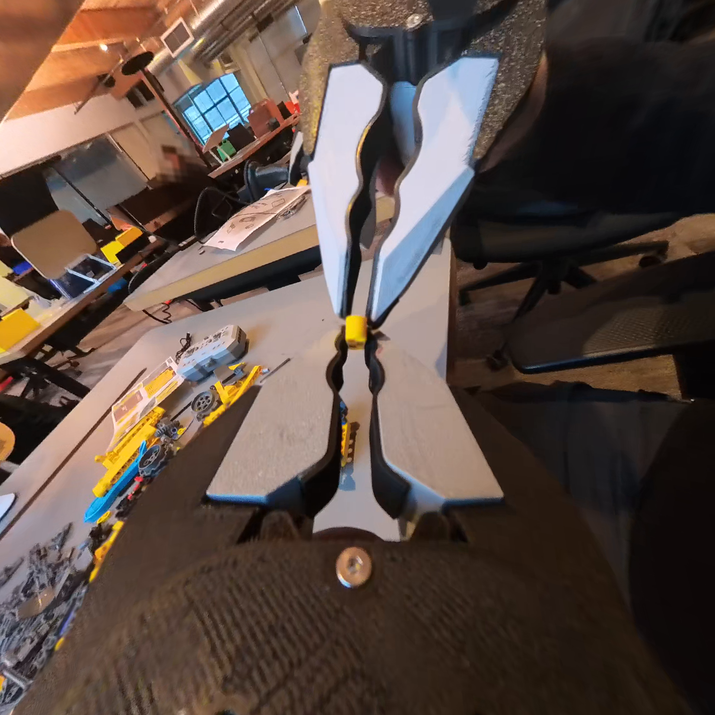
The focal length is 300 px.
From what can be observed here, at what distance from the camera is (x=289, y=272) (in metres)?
0.576

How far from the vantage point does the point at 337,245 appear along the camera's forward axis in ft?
0.382

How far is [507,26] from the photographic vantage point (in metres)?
0.106

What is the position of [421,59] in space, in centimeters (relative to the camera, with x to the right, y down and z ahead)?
(2.6, -12.1, 12.1)

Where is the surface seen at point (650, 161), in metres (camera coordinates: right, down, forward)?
(0.193, -0.129, 0.198)

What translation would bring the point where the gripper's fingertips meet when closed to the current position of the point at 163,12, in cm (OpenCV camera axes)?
(-309.5, -549.5, 463.8)

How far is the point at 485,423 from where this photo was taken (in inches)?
3.23

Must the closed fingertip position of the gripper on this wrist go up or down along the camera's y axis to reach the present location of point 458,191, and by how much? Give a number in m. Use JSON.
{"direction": "up", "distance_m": 0.044}

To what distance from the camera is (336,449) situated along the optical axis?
76mm

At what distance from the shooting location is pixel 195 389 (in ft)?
1.446

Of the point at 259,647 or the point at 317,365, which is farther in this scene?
the point at 317,365

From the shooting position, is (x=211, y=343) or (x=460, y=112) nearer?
(x=460, y=112)

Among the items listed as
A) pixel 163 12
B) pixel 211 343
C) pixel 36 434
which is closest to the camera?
pixel 211 343

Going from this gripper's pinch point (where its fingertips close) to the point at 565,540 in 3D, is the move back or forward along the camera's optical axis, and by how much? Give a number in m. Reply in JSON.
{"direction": "back", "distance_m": 0.095}

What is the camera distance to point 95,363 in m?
3.191

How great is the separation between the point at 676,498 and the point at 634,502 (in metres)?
0.031

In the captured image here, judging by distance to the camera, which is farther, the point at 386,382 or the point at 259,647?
the point at 386,382

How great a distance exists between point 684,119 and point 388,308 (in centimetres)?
23.4

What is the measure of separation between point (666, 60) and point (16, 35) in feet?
18.310

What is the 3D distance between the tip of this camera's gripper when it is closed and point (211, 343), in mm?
357

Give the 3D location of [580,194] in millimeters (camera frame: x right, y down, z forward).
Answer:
(162, -119, 219)

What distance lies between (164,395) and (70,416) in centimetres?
30.8

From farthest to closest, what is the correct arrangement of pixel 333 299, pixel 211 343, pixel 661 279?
pixel 211 343, pixel 661 279, pixel 333 299

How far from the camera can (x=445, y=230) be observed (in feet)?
0.375

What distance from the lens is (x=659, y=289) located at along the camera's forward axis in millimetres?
264

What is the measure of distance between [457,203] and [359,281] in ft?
1.076

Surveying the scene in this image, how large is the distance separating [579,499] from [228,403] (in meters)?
0.364
